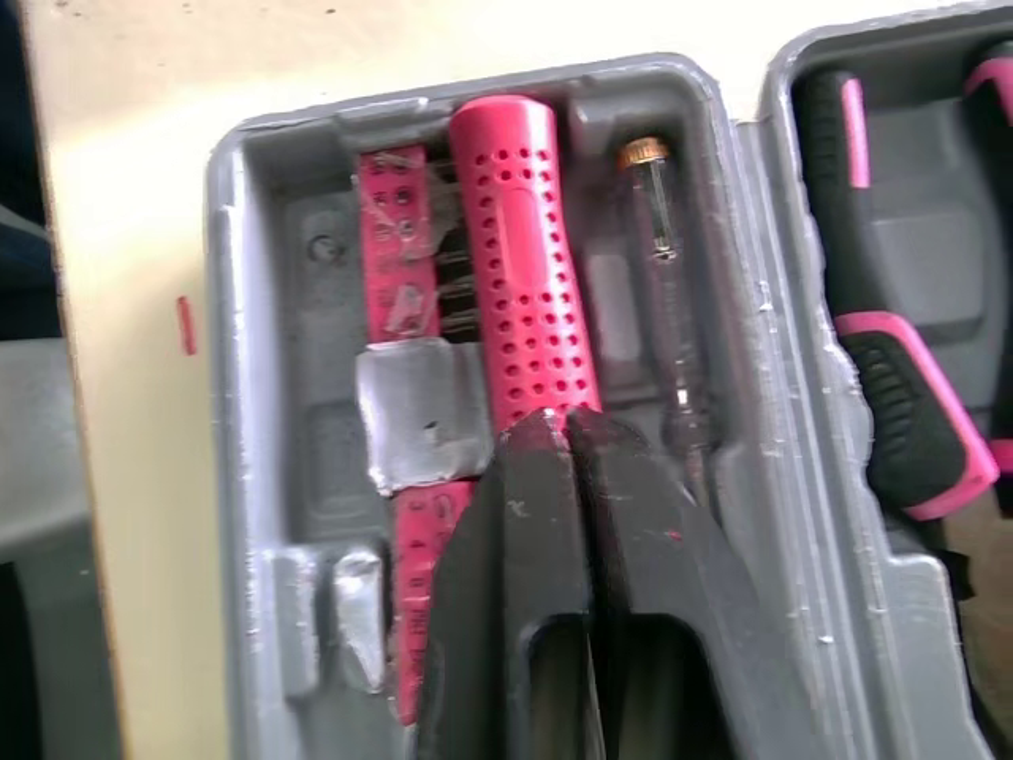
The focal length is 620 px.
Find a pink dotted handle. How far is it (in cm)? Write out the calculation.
Position in the image: (521, 255)
Opposite edges: (473, 267), (568, 252)
Size in pixels = √((568 − 473)² + (267 − 252)²) = 96 px
Physical size ≈ 1.9 cm
Distance = focal length × physical size / size in pixels = 620 × 1.9 / 96 = 12.3 cm
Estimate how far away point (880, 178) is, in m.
0.14
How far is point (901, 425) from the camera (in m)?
0.12
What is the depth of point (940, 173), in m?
0.14
